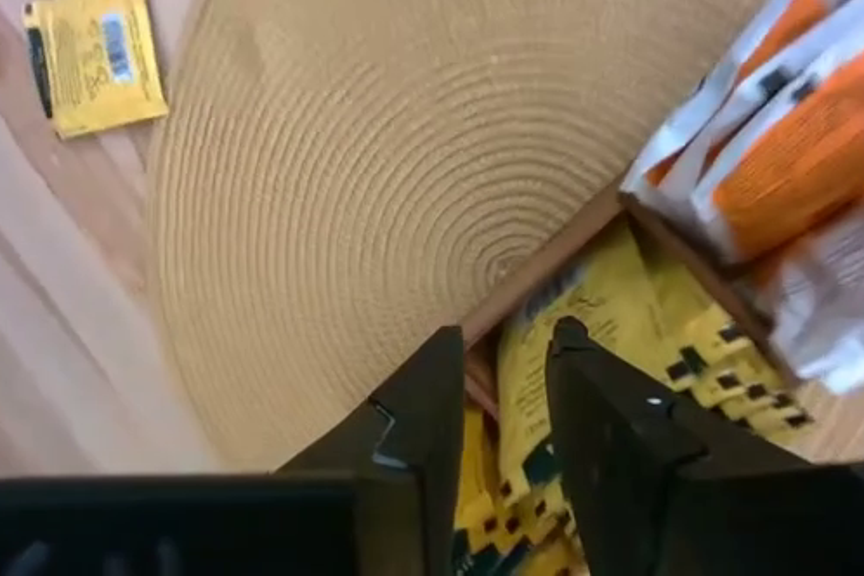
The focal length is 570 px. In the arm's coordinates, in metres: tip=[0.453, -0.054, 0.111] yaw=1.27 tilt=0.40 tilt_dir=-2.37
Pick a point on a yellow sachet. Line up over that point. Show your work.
Yellow sachet: pixel (87, 26)
Where the gripper would land: (571, 286)
Offset right in the image ≈ -0.229 m
Offset up in the image ≈ 0.099 m
Image right, in the arm's axes = (cos(yaw), sin(yaw)) = (cos(1.27), sin(1.27)) = (0.296, 0.955)
Image up, in the arm's axes = (-sin(yaw), cos(yaw)) = (-0.955, 0.296)
Move = offset right * image right + offset up * image up = -0.229 * (0.296, 0.955) + 0.099 * (-0.955, 0.296) = (-0.162, -0.189) m
Target = tip + move = (0.453, -0.054) + (-0.162, -0.189) = (0.291, -0.243) m
Length of the move = sqrt((-0.162)^2 + (-0.189)^2) = 0.249 m
Already lined up (within 0.02 m)? 0.249 >= 0.02, so no
